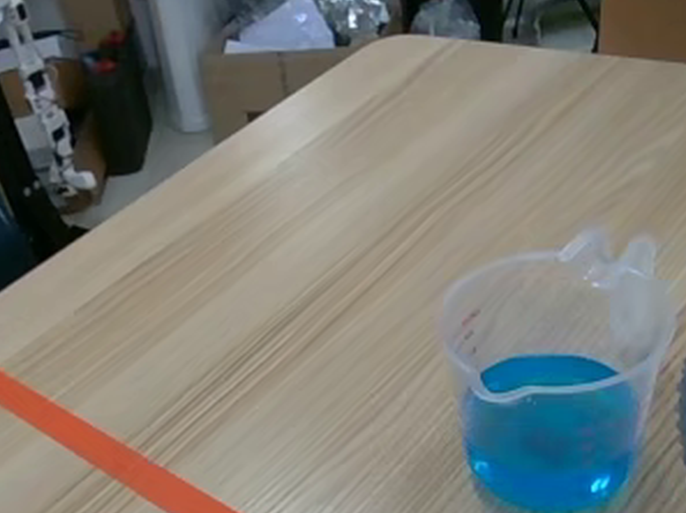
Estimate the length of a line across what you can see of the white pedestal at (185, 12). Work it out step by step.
Real size ~ 16.9 cm
Edges: (152, 20), (213, 7)
Size in the image = sqrt((213 - 152)**2 + (20 - 7)**2) = 62 px
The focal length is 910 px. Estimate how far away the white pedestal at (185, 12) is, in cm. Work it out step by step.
Distance = focal length * real size / size in the image = 910 * 16.9 / 62 = 248.0 cm
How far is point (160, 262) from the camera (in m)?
0.628
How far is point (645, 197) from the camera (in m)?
0.570
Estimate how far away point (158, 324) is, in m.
0.572
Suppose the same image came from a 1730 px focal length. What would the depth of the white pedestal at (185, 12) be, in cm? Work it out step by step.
Distance = focal length * real size / size in the image = 1730 * 16.9 / 62 = 471.6 cm
